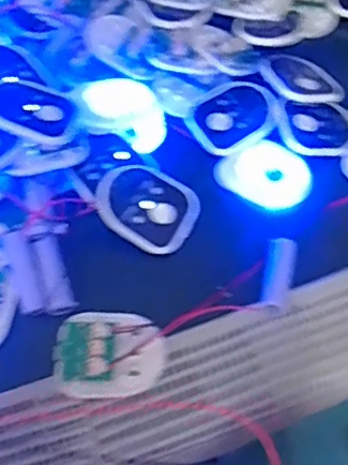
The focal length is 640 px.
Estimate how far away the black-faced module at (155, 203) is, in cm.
40.3
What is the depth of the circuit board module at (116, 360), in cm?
35.4
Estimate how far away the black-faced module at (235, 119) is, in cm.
44.0
